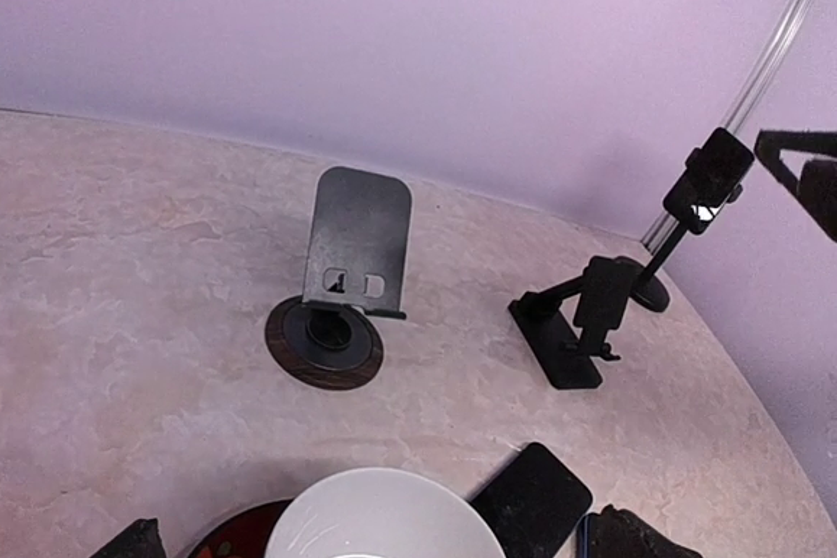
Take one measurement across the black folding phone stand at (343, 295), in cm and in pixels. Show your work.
True size ≈ 15.6 cm
Endpoints: (311, 385), (388, 176)
Size in the image = √((388 - 311)² + (385 - 176)²) = 223 px
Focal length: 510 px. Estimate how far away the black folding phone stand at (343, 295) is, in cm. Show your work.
Distance = focal length × true size / size in the image = 510 × 15.6 / 223 = 35.7 cm
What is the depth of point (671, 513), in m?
0.38
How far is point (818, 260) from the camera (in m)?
0.60
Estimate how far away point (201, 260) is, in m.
0.41
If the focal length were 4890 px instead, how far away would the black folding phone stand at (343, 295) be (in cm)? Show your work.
Distance = focal length × true size / size in the image = 4890 × 15.6 / 223 = 342.1 cm
